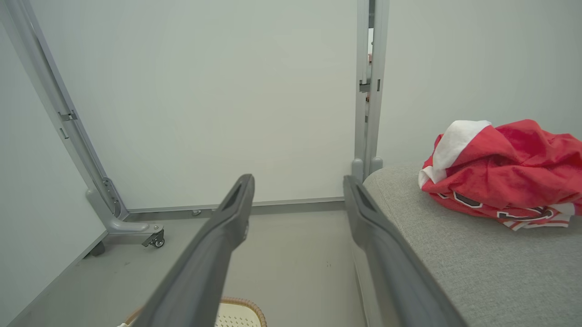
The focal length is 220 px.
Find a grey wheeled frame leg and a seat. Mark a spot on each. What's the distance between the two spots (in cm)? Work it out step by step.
Grey wheeled frame leg: at (118, 227), depth ≈ 75.3 cm
Seat: at (504, 270), depth ≈ 23.0 cm
Difference across the image ≈ 84.2 cm
Depth difference = 75.3 − 23.0 = 52.3 cm
Distance = √(difference across the image² + depth difference²) = √(84.2² + 52.3²) = 99.1 cm
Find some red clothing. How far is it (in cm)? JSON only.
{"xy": [500, 174], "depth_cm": 24.8}
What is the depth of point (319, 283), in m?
0.600
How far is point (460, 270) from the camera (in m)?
0.249
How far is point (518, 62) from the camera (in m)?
0.608
